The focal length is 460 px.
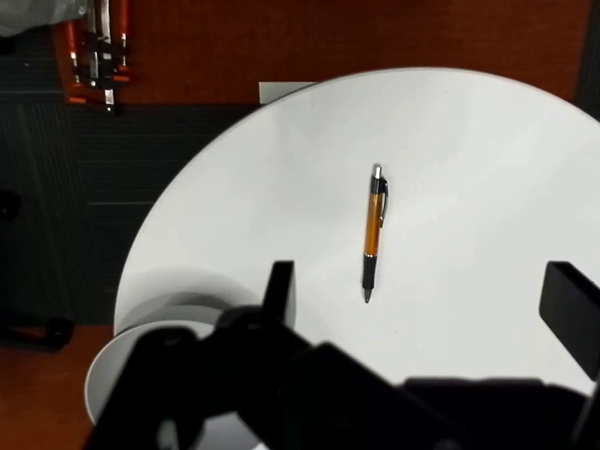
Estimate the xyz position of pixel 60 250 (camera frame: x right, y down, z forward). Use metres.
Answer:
(-0.627, 0.067, 1.254)

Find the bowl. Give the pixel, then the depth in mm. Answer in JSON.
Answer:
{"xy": [112, 362], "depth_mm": 432}

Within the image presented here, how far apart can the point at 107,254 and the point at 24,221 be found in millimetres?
215

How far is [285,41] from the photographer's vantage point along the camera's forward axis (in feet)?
3.492

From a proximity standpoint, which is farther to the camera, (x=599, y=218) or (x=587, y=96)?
(x=587, y=96)

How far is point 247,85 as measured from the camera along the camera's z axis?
1.101 meters

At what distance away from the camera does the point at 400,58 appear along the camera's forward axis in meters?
1.073

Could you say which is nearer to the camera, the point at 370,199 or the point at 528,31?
the point at 370,199

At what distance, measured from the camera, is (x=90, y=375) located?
414 mm

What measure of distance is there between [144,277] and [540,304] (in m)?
0.377

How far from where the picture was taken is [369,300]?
0.463 metres

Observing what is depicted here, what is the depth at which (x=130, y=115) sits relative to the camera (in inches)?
44.43

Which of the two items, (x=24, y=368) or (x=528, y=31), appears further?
(x=24, y=368)

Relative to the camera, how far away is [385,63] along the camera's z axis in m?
1.077

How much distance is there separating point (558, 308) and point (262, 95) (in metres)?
1.037

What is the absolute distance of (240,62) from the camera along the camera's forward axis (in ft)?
3.552

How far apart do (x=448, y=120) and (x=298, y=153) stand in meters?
0.134

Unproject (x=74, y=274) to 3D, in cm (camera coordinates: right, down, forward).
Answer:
(-60.6, 13.4, 128.0)
